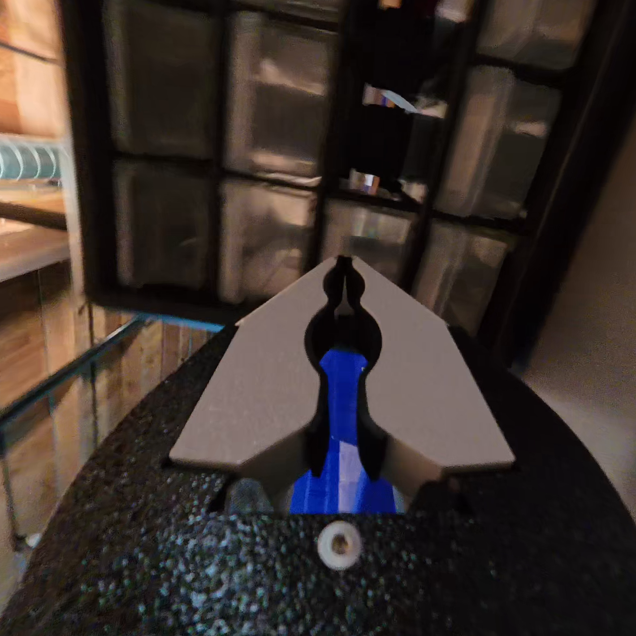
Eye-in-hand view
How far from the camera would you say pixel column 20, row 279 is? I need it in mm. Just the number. 3264
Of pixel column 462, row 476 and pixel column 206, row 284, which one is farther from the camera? pixel column 206, row 284
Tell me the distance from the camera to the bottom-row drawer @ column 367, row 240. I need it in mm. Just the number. 158
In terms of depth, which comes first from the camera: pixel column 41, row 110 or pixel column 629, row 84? pixel column 629, row 84
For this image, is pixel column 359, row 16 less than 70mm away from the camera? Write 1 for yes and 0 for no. 0
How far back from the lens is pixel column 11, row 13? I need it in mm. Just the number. 2631
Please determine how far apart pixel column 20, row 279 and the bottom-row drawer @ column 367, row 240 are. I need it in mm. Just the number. 4023
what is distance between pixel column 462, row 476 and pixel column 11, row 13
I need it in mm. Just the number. 4052
